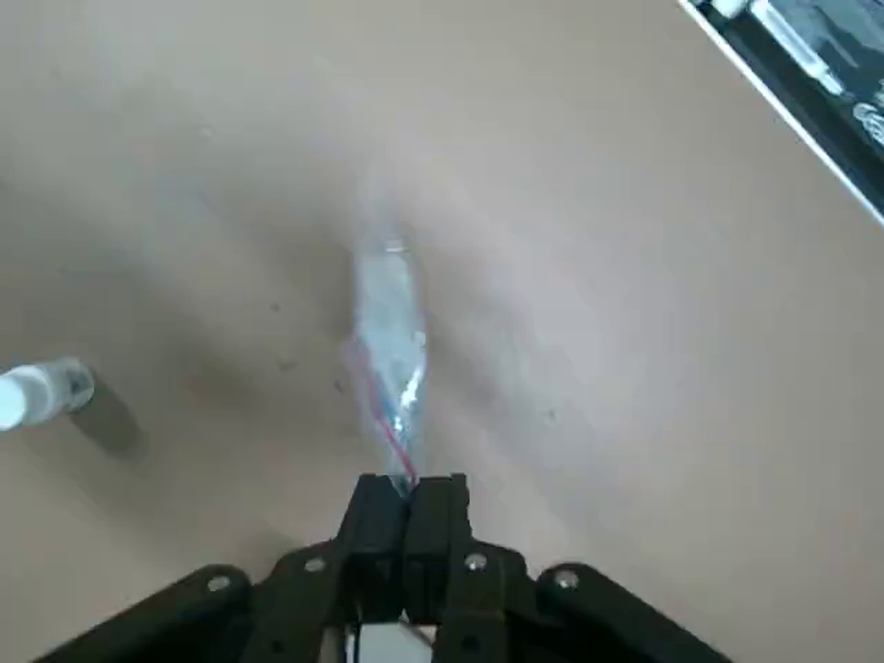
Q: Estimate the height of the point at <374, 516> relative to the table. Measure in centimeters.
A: The point at <374, 516> is 22.1 centimeters above the table.
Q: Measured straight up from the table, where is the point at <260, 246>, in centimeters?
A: Relative to the table, the height of the point at <260, 246> is 0.0 centimeters.
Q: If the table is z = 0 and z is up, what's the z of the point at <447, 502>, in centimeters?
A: Measured up from the table, the point at <447, 502> is at 21.5 centimeters.
